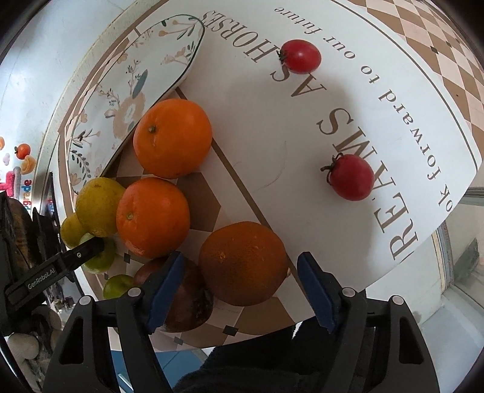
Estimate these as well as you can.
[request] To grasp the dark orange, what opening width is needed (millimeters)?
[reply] ~48 mm
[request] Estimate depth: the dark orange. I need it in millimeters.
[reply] ~90 mm
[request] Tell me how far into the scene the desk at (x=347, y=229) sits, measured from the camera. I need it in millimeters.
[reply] ~118 mm
